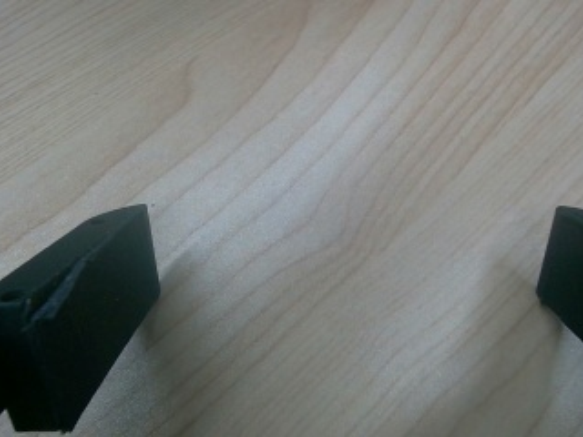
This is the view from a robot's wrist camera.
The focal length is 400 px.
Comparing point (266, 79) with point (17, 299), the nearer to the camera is point (17, 299).
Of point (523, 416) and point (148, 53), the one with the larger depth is point (148, 53).
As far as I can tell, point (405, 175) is 14.7 cm from the camera.
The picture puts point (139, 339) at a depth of 13.1 cm.
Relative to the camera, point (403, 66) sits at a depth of 16.1 cm.
